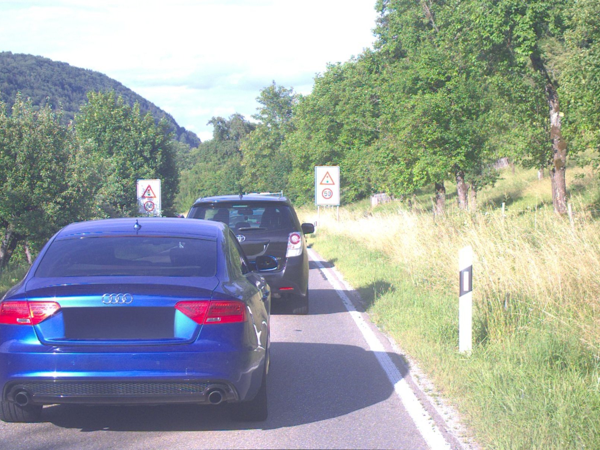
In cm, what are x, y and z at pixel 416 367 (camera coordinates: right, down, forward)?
(107, 131, 1188)

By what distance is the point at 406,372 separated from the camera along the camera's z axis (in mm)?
11516

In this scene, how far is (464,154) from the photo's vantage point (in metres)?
39.3

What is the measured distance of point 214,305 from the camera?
7846 mm

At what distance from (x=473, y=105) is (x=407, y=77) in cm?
285

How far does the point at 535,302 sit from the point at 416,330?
143 centimetres

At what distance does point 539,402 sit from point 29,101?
37.9 metres

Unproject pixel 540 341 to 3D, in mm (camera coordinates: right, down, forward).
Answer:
(2193, 1052, 11732)

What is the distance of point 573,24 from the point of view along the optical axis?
25454 mm

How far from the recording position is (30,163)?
4412 centimetres

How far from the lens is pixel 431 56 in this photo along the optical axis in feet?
129

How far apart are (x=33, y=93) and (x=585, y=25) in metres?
26.1

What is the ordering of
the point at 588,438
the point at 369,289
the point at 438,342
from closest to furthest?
the point at 588,438
the point at 438,342
the point at 369,289

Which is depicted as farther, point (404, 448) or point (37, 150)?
point (37, 150)

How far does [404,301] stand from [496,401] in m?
8.03

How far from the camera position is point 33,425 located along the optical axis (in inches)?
331

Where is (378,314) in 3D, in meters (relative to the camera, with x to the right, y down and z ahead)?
(1.08, 1.22, 17.63)

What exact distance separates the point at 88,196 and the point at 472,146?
14.8 metres

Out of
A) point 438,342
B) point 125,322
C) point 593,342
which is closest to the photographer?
point 125,322

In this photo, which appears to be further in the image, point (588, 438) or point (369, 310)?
point (369, 310)

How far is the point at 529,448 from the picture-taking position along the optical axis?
735cm

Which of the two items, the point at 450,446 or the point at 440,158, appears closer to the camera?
the point at 450,446

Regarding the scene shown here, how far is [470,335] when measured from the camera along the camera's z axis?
41.0 feet
